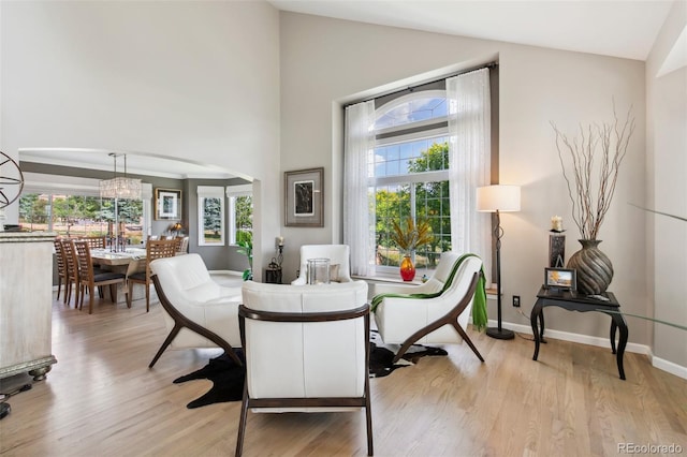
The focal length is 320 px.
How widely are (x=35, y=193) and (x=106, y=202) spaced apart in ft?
3.74

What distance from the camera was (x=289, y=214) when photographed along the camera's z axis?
5.40 meters

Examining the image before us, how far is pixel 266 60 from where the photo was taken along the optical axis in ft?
17.3

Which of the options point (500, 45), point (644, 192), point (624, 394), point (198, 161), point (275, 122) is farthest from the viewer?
point (275, 122)

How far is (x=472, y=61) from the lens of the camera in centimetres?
382

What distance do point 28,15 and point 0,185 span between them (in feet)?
5.24

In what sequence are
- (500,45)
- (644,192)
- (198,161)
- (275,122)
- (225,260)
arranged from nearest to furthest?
1. (644,192)
2. (500,45)
3. (198,161)
4. (275,122)
5. (225,260)

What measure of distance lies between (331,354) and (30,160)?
7.11m

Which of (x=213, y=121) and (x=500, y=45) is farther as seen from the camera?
(x=213, y=121)

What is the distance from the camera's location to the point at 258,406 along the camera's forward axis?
173 cm

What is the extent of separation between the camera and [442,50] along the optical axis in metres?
3.98

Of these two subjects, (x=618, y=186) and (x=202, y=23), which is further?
(x=202, y=23)

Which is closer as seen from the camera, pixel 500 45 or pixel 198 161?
pixel 500 45

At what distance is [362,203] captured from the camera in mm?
4863

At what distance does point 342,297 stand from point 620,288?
296 centimetres

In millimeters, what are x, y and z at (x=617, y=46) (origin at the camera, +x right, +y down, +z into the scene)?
(2382, -1580, 2807)

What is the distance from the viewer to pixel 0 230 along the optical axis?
247 centimetres

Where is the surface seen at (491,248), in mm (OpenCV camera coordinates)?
(1733, 233, 3795)

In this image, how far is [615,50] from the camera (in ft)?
9.46

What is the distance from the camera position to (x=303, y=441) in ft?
5.89

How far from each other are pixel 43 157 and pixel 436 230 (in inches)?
272

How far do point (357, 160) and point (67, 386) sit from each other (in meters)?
4.05

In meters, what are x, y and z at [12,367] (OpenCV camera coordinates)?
(-2.44, 1.02, 2.38)
